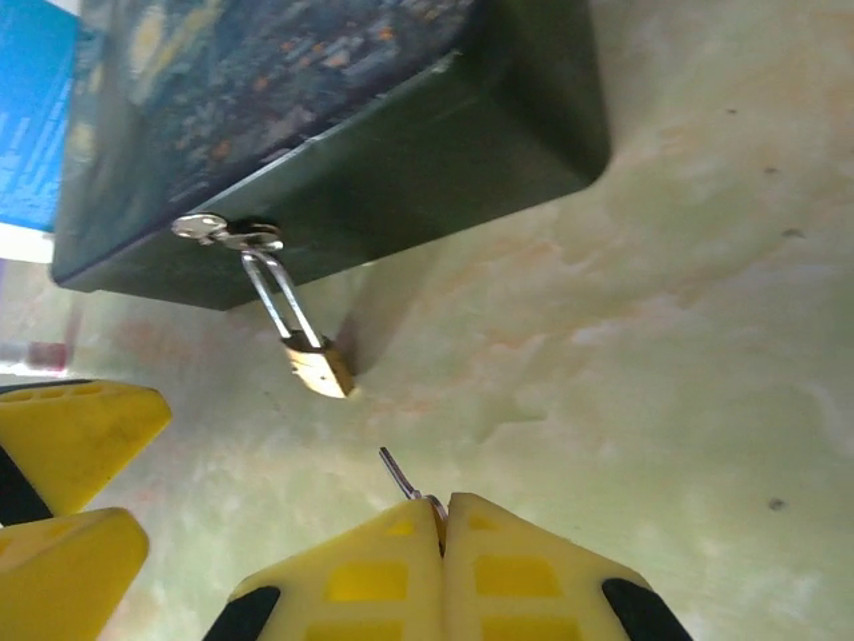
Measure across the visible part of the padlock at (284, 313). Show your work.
Real size ≈ 7.3 cm
Edges: (244, 249), (338, 397)
Size in pixels = sqrt((338 - 244)^2 + (397 - 249)^2) = 175 px
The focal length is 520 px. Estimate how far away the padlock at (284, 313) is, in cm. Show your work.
Depth = focal length * real size / size in pixels = 520 * 7.3 / 175 = 21.7 cm
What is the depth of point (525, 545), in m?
0.072
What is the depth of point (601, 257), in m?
0.172
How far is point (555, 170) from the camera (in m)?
0.163
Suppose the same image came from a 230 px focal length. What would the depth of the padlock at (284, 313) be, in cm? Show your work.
Depth = focal length * real size / size in pixels = 230 * 7.3 / 175 = 9.6 cm
